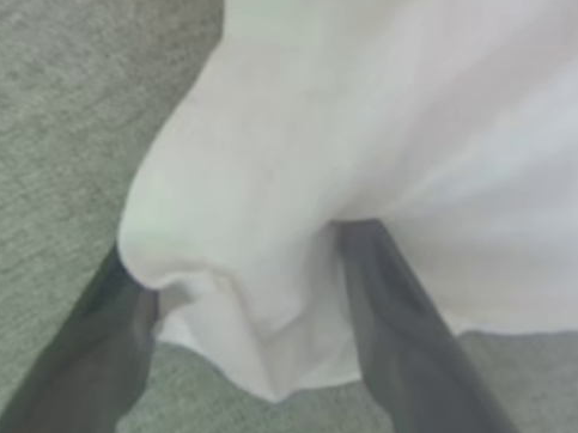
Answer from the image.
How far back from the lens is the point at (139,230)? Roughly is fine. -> Depth: 9 centimetres.
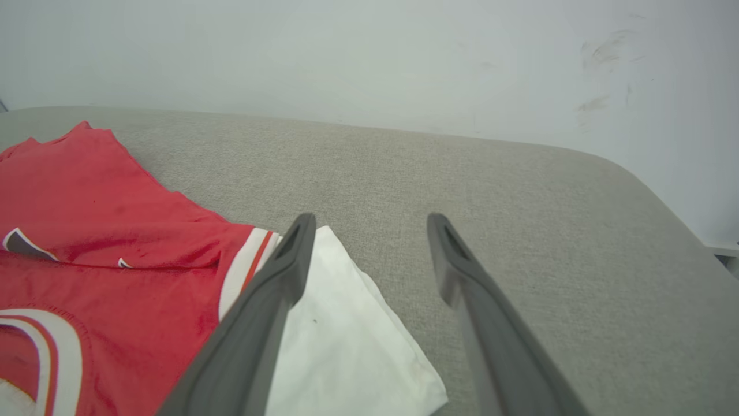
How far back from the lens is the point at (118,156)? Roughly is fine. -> Depth: 26 centimetres.
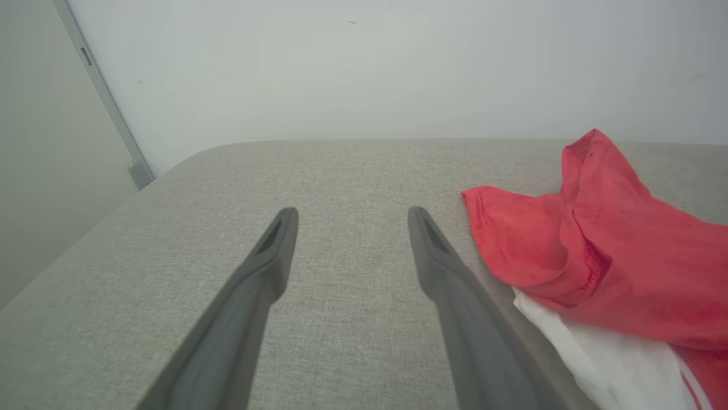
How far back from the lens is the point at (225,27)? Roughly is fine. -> Depth: 55 centimetres.
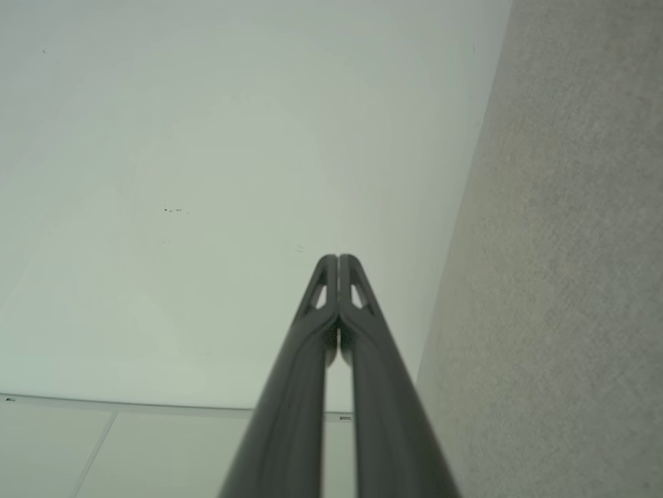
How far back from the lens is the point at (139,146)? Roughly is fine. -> Depth: 50 centimetres.
